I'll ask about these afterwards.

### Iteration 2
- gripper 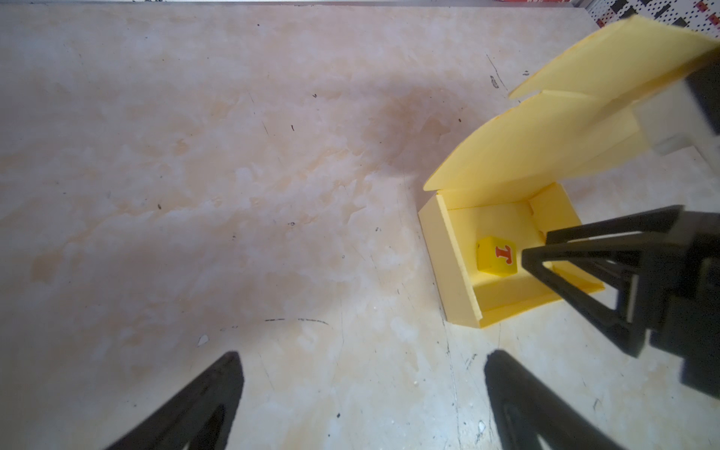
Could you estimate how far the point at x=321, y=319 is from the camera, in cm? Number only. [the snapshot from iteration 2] 20
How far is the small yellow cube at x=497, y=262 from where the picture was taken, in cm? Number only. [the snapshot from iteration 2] 24

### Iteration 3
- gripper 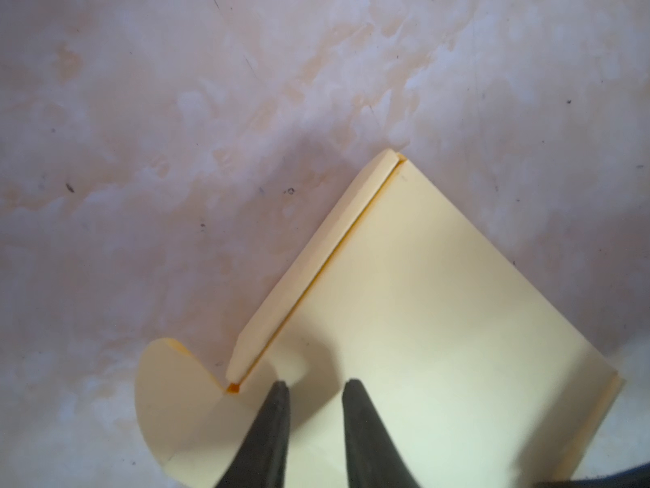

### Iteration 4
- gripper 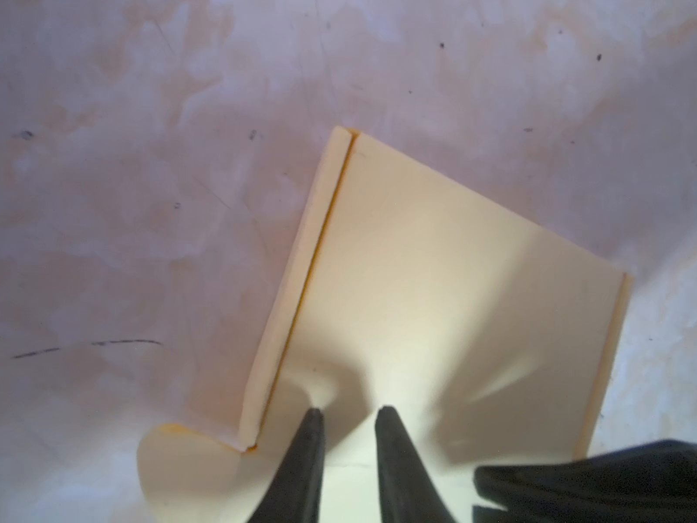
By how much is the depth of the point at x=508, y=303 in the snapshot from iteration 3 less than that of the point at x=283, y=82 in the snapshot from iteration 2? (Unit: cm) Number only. 15

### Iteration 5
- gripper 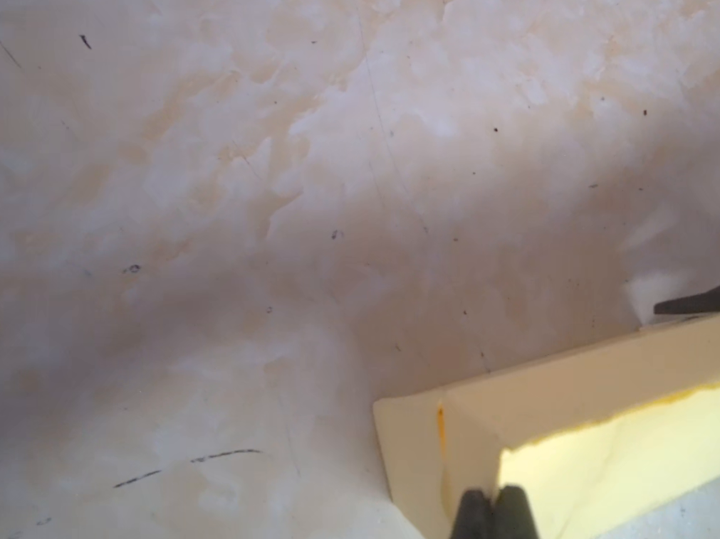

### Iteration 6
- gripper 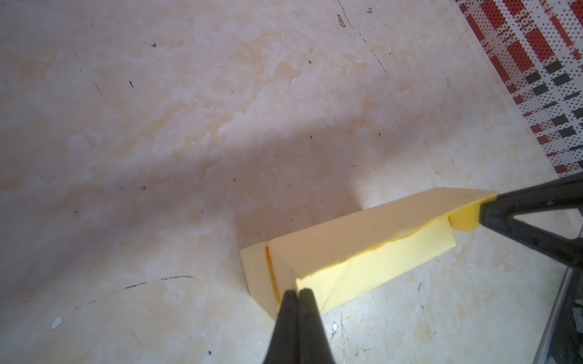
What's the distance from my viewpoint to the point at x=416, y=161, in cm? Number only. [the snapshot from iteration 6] 32
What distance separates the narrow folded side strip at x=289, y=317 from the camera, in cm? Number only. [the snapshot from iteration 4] 9
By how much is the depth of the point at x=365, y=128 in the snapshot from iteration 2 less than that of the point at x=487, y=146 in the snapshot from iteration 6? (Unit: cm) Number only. 12
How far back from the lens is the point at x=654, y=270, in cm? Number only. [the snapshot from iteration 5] 25
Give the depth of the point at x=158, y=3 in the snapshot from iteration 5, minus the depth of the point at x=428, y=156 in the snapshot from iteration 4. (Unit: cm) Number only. 10
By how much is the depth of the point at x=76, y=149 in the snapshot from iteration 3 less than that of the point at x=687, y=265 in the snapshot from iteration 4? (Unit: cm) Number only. 9
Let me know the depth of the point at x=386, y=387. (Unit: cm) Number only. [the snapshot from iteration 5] 22
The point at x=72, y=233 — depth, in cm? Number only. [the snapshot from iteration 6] 17
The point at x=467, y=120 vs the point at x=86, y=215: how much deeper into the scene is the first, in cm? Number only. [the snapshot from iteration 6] 21
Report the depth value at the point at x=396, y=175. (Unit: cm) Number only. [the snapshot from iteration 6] 30
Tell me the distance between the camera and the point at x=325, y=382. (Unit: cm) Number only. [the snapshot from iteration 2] 19
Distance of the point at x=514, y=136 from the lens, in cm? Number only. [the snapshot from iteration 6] 44
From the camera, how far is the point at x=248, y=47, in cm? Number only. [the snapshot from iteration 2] 27
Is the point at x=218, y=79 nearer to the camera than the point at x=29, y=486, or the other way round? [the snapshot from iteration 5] point at x=29, y=486
